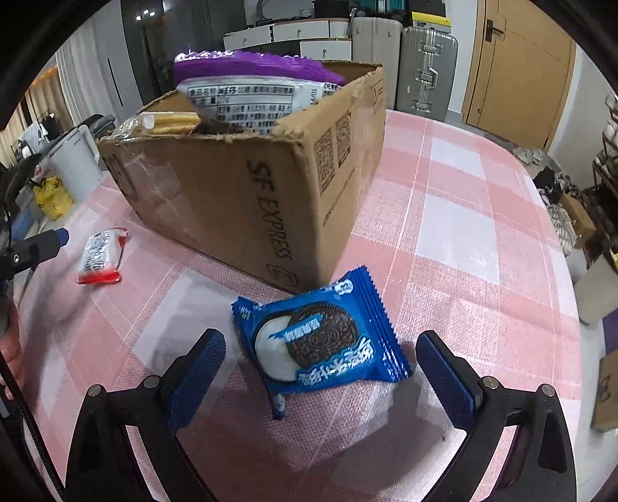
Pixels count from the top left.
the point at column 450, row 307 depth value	143 mm
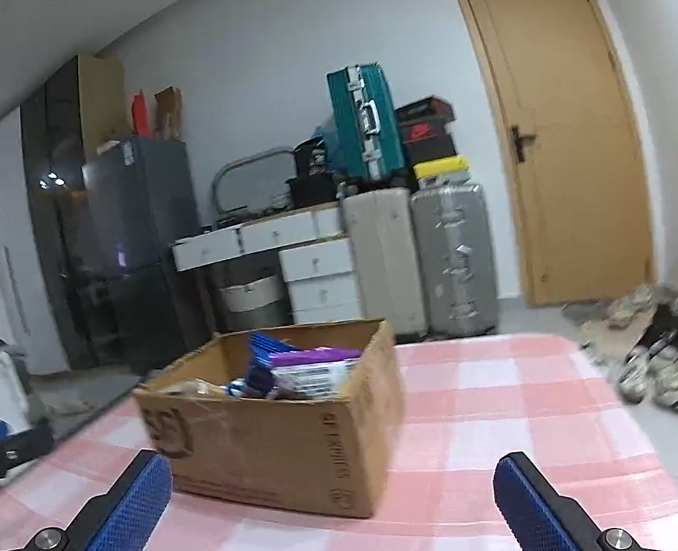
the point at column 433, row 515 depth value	259 mm
